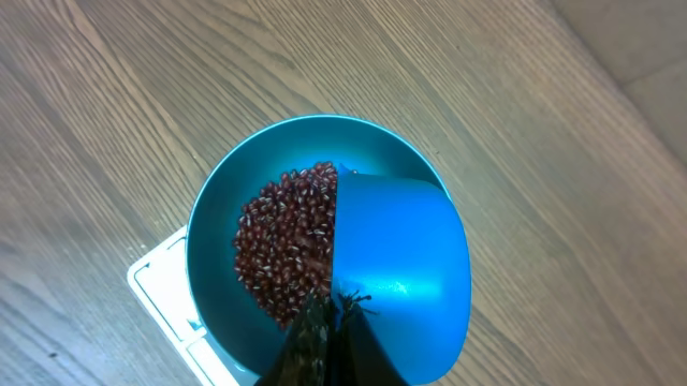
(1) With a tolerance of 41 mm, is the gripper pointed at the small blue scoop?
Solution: Yep
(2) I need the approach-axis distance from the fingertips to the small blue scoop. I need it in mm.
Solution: Roughly 19 mm
